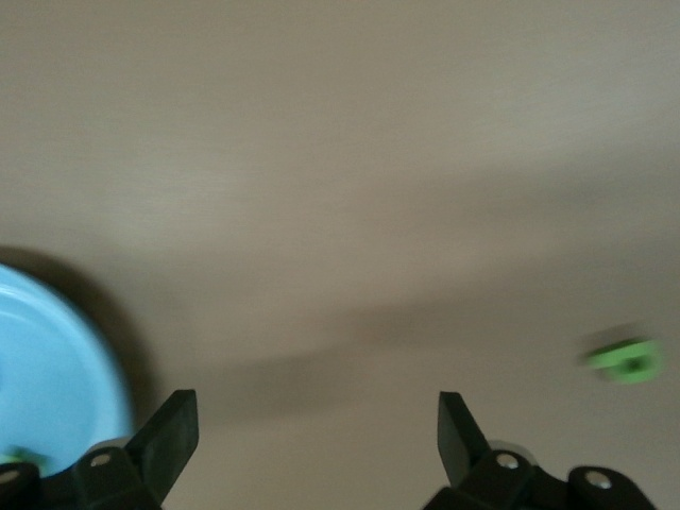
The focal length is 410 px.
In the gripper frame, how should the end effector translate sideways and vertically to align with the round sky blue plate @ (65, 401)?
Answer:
left by 16.6 cm; down by 3.6 cm
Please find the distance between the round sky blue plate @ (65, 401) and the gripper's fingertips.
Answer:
~19.3 cm
